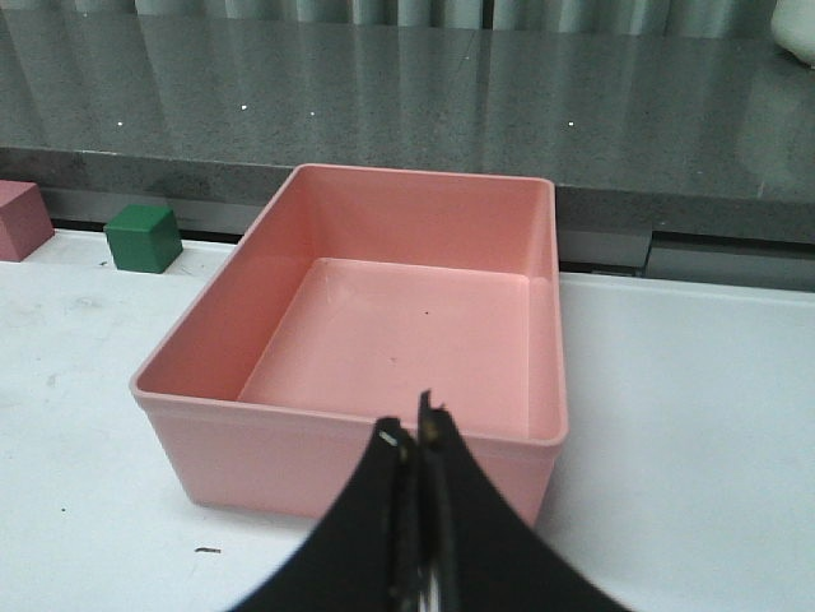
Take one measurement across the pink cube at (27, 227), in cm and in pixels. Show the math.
Real size ≈ 7.5 cm
Edge pixels: (27, 182), (27, 255)
Size in the image = 255 - 182 = 73 px
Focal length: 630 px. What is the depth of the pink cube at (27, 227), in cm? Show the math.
Depth = focal length × real size / size in the image = 630 × 7.5 / 73 = 64.7 cm
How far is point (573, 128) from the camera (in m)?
0.701
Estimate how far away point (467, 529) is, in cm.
7.7
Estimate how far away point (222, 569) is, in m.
0.369
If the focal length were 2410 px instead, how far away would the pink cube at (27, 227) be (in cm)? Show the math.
Depth = focal length × real size / size in the image = 2410 × 7.5 / 73 = 247.6 cm
